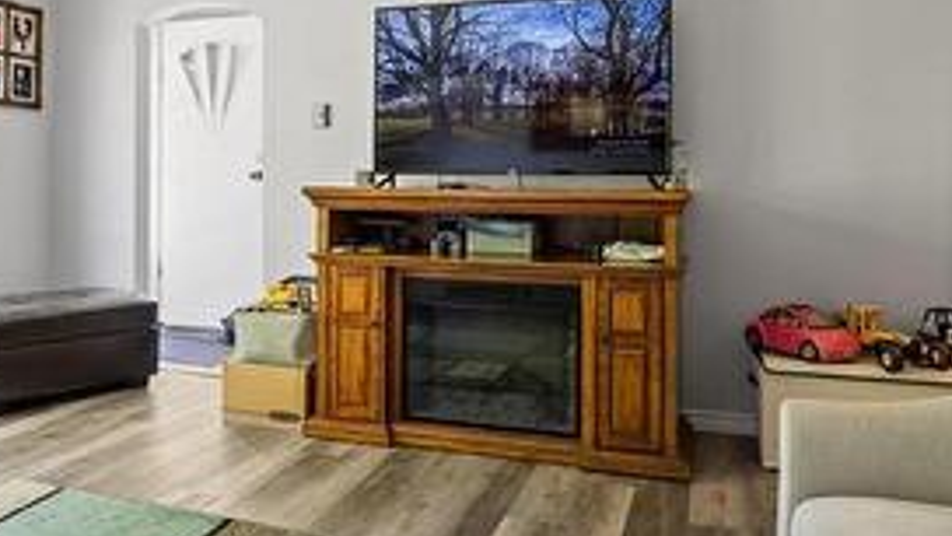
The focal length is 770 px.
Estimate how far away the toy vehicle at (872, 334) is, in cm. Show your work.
Edges: (848, 304), (904, 369)
Real span ~ 31.0 cm
Span in the image = sqrt((904 - 848)**2 + (369 - 304)**2) = 86 px
Depth = focal length * real span / span in the image = 770 * 31.0 / 86 = 277.6 cm
